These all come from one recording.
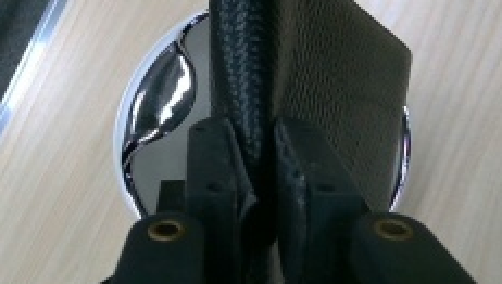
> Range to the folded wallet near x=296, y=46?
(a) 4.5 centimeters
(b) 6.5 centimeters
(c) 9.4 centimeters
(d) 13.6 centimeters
(d)
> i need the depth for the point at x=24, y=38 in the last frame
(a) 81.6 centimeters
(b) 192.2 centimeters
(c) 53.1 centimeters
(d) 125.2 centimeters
(d)
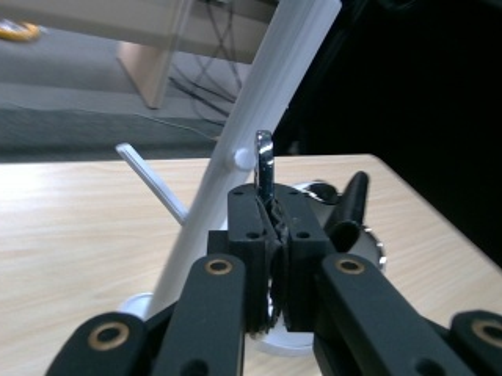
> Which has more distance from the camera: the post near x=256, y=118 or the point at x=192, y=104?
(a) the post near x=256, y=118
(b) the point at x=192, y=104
(b)
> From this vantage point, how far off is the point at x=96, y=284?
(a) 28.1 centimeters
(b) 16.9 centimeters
(a)
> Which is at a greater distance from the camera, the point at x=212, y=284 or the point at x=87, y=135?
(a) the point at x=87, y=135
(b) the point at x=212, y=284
(a)
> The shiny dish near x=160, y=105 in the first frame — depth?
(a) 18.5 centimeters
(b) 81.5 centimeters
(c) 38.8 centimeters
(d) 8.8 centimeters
(a)
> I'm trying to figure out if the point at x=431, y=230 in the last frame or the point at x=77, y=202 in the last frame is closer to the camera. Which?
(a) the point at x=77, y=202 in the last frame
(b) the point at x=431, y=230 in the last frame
(a)
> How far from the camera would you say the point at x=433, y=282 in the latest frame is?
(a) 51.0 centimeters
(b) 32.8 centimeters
(a)
